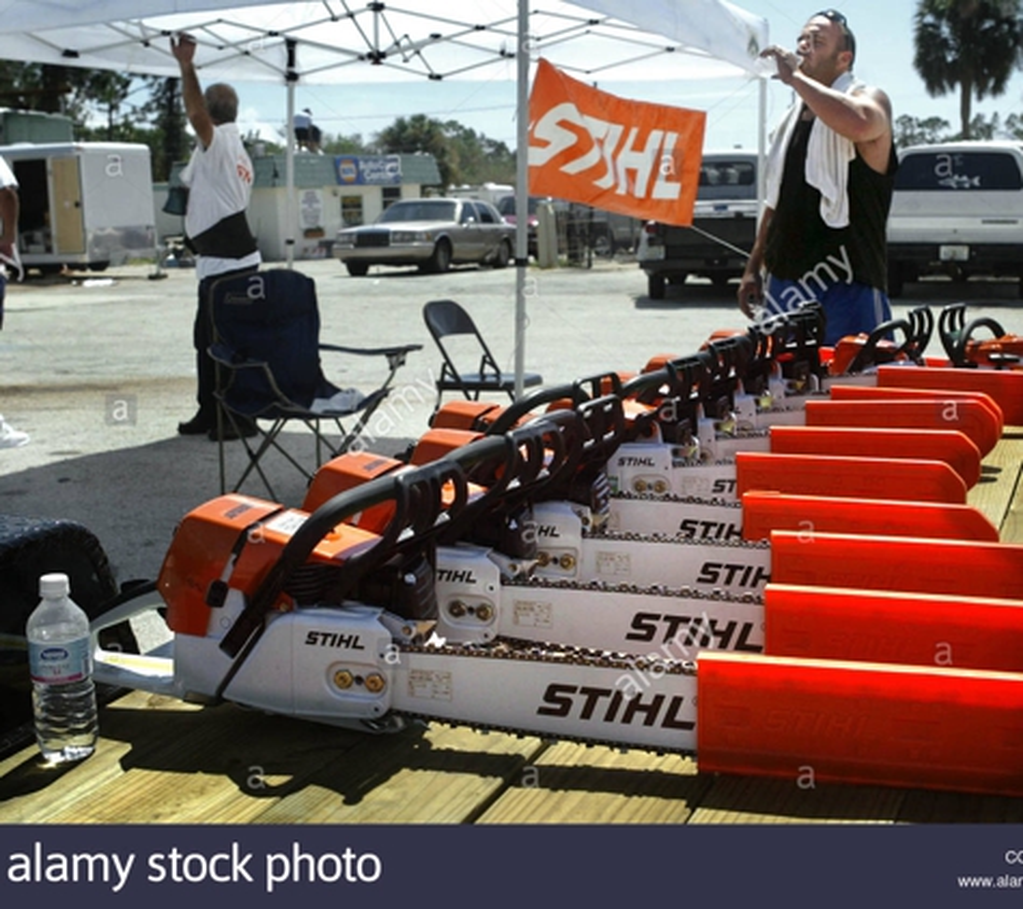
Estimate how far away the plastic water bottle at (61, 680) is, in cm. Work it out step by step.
Edge pixels: (52, 573), (70, 762)
True size ≈ 31.3 cm
Size in pixels = √((70 − 52)² + (762 − 573)²) = 190 px
Focal length ≈ 1280 px
Distance from the camera = focal length × true size ÷ size in pixels = 1280 × 31.3 ÷ 190 = 210.9 cm
